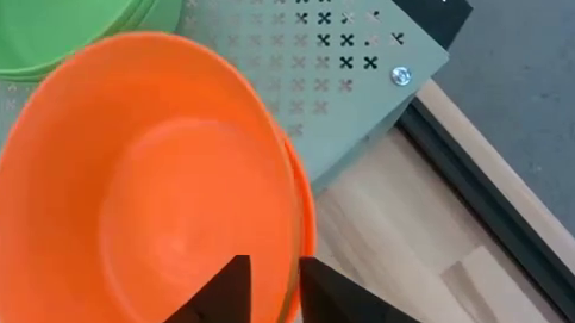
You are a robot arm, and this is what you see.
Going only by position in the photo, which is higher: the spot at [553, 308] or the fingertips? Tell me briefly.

In the photo, the fingertips appear higher than the spot at [553, 308].

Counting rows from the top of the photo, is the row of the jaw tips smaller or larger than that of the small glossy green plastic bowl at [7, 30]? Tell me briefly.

The row number is larger for the jaw tips.

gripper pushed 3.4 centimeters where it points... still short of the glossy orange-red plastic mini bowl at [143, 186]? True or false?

true

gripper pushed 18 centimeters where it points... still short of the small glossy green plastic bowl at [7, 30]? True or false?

false

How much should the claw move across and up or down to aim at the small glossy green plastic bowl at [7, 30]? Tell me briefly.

The move is 12.9 centimeters left and 7.1 centimeters up.

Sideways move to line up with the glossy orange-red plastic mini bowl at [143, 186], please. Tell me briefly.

It comes to 5.1 centimeters left.

